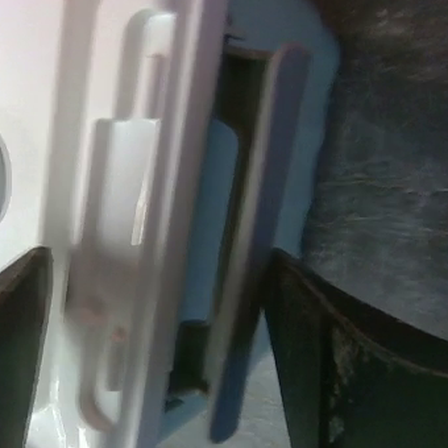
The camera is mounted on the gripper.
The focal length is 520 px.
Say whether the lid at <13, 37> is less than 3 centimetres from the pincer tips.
no
